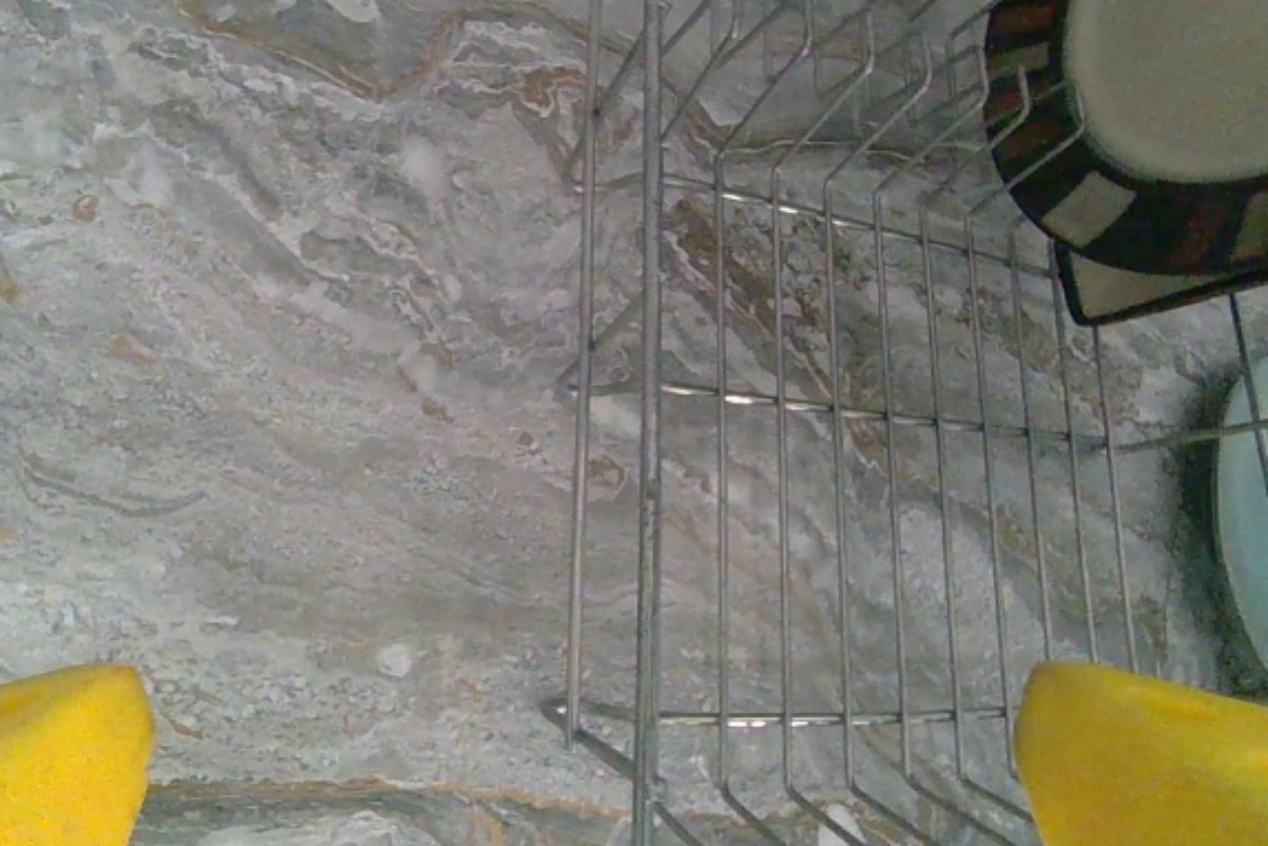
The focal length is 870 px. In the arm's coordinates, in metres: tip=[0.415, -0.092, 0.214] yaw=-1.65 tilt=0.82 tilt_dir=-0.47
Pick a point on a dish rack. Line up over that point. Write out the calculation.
Dish rack: pixel (901, 483)
Going straight down, the gripper lands at: (341, 669)
Gap right in the picture ≈ 0.227 m
Gap up in the picture ≈ 0.073 m
Picture right, in the arm's axes = (cos(yaw), sin(yaw)) = (cos(-1.65), sin(-1.65)) = (-0.079, -0.997)
Picture up, in the arm's axes = (-sin(yaw), cos(yaw)) = (0.997, -0.079)
Move = gap right × picture right + gap up × picture up = 0.227 × (-0.079, -0.997) + 0.073 × (0.997, -0.079) = (0.055, -0.232) m
Goal = tip + move = (0.415, -0.092) + (0.055, -0.232) = (0.470, -0.324) m
Length of the move = √(0.055² + (-0.232)²) = 0.238 m
Lined up before the move (within 0.02 m)? 0.238 ≥ 0.02, so no
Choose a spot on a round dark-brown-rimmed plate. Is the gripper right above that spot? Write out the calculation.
Round dark-brown-rimmed plate: pixel (1127, 14)
Going straight down, the gripper lands at: (341, 669)
Gap right in the picture ≈ 0.247 m
Gap up in the picture ≈ 0.227 m
Picture right, in the arm's axes = (cos(yaw), sin(yaw)) = (cos(-1.65), sin(-1.65)) = (-0.079, -0.997)
Picture up, in the arm's axes = (-sin(yaw), cos(yaw)) = (0.997, -0.079)
Move = gap right × picture right + gap up × picture up = 0.247 × (-0.079, -0.997) + 0.227 × (0.997, -0.079) = (0.207, -0.264) m
Goal = tip + move = (0.415, -0.092) + (0.207, -0.264) = (0.622, -0.356) m
Length of the move = √(0.207² + (-0.264)²) = 0.335 m
Lined up (within 0.02 m)? 0.335 ≥ 0.02, so no
